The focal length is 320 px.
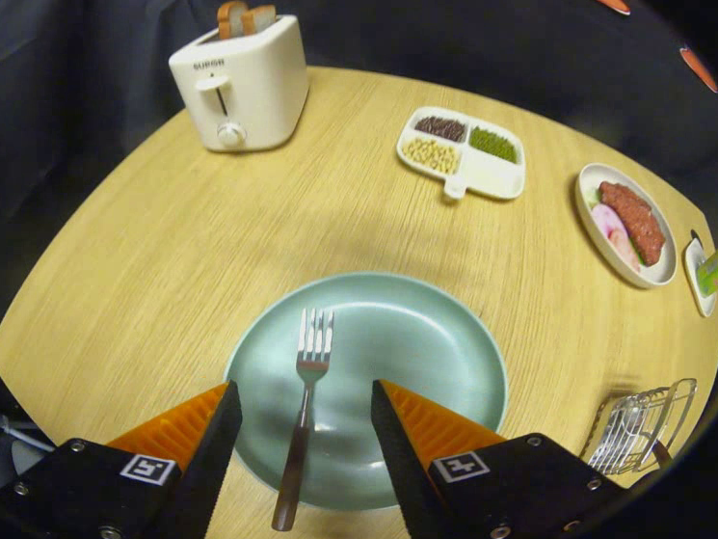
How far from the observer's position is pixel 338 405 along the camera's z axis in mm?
219

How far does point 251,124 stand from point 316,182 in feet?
0.373

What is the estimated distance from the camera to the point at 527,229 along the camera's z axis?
0.319m

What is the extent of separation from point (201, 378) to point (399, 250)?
22.3cm

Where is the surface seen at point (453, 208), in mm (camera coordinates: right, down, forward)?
(105, -74, 331)

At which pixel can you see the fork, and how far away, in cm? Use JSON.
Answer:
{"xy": [305, 416], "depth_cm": 19.8}

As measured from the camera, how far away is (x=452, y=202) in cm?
33.5

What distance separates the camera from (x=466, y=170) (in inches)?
13.61

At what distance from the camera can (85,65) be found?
0.391 metres

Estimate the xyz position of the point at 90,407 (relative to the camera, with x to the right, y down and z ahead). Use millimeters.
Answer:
(-252, 162, 194)

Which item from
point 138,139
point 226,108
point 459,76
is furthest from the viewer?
point 138,139

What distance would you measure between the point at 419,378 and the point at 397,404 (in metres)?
0.113

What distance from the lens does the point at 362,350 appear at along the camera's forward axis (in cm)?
24.1

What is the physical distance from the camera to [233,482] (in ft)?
0.605

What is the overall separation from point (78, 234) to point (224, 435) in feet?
1.303

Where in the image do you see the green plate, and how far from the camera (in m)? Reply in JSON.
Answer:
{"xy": [434, 353], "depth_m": 0.239}

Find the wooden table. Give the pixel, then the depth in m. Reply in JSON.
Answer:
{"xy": [163, 248], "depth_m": 0.293}

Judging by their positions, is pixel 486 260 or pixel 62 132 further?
pixel 62 132

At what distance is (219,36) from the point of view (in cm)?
26.2

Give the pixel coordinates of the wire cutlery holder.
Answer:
(641, 427)

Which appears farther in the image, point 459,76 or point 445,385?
point 459,76
